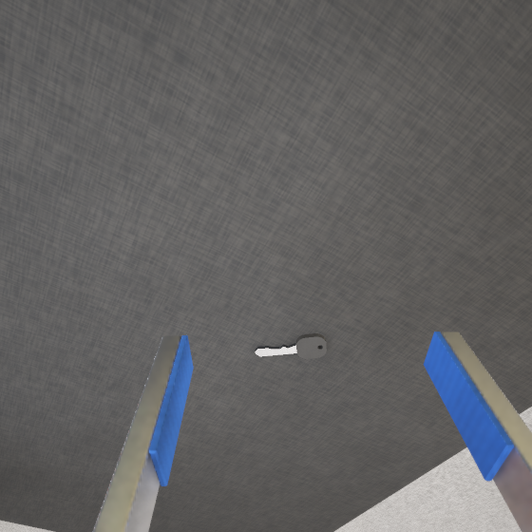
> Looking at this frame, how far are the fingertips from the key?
Approximately 5 inches.
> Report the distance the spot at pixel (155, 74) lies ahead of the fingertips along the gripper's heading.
Approximately 4 inches.
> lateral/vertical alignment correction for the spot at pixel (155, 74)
Left 3 inches, then up 3 inches.
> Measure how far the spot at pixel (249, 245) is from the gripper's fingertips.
Approximately 4 inches.
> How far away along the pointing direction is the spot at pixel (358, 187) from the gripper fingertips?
Approximately 4 inches.
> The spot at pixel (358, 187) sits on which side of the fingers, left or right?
Right.
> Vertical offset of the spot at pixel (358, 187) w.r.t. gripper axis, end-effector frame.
Up 1 inch.
